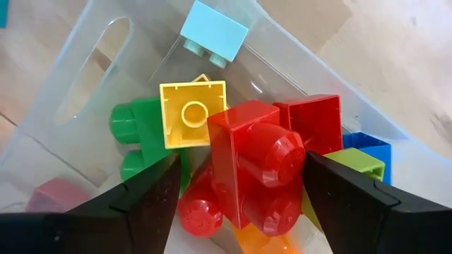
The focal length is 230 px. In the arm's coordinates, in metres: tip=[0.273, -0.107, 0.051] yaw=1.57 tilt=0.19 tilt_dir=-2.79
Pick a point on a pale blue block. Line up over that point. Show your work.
Pale blue block: pixel (214, 32)
Going straight down, the gripper lands at: (247, 165)
Error right in the picture ≈ -0.018 m
Error up in the picture ≈ 0.065 m
Picture right, in the arm's axes = (cos(yaw), sin(yaw)) = (cos(1.57), sin(1.57)) = (0.001, 1.000)
Picture up, in the arm's axes = (-sin(yaw), cos(yaw)) = (-1.000, 0.001)
Move = error right · picture right + error up · picture up = -0.018 · (0.001, 1.000) + 0.065 · (-1.000, 0.001) = (-0.065, -0.018) m
New position = tip + move = (0.273, -0.107) + (-0.065, -0.018) = (0.208, -0.125) m
Distance to move = √((-0.065)² + (-0.018)²) = 0.067 m
Lined up to begin with (within 0.02 m)? 0.067 ≥ 0.02, so no
